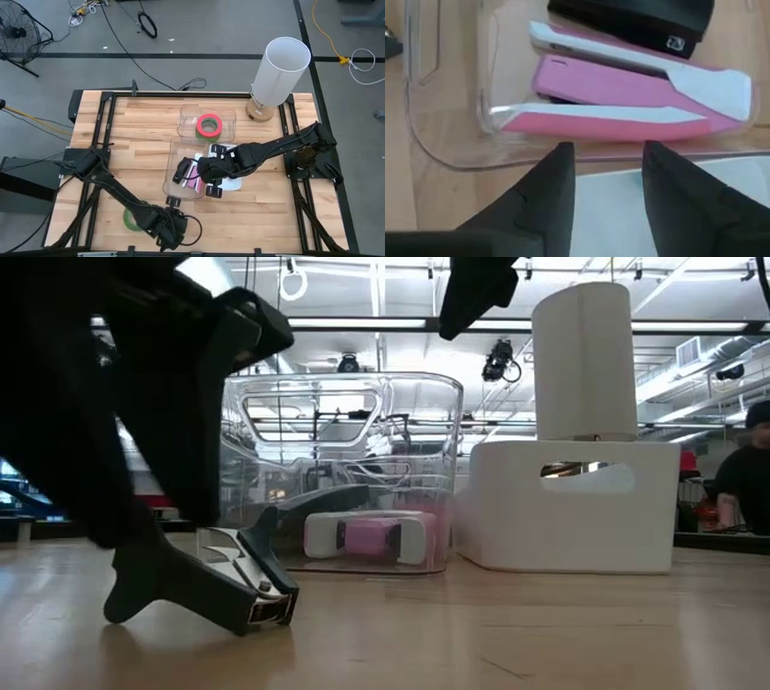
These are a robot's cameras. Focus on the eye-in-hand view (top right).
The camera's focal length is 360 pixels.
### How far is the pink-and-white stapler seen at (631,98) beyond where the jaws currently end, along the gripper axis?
about 14.2 centimeters

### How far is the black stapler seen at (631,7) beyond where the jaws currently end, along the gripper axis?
about 15.5 centimeters

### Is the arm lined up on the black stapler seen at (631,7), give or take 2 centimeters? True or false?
false

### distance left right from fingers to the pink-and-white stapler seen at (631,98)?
2.7 centimeters to the right

